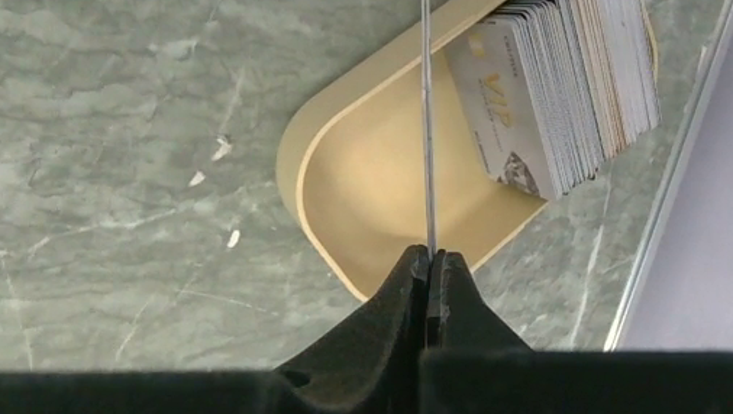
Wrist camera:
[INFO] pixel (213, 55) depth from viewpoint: 10.2 in
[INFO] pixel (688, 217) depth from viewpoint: 16.6 in
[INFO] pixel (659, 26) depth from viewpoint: 13.6 in
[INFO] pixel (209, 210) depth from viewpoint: 11.0 in
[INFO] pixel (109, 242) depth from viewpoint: 10.6 in
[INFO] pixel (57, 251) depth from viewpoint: 10.3 in
